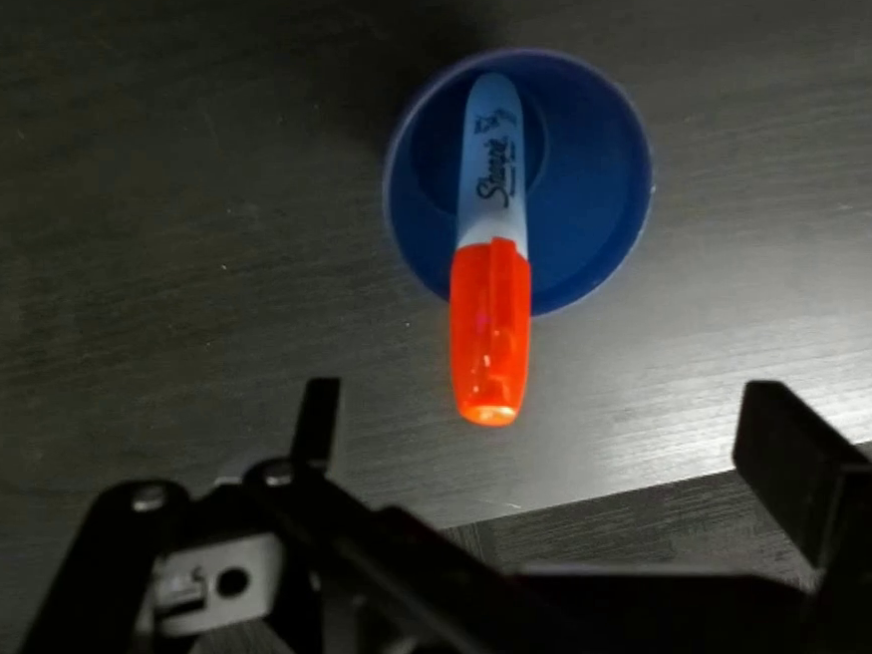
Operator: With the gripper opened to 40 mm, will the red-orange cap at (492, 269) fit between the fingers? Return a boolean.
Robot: True
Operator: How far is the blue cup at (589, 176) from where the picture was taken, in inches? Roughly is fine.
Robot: 9 in.
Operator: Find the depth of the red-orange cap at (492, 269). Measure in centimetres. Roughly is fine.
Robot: 19 cm.
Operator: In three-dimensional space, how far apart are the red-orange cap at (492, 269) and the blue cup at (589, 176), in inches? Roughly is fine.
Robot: 3 in.
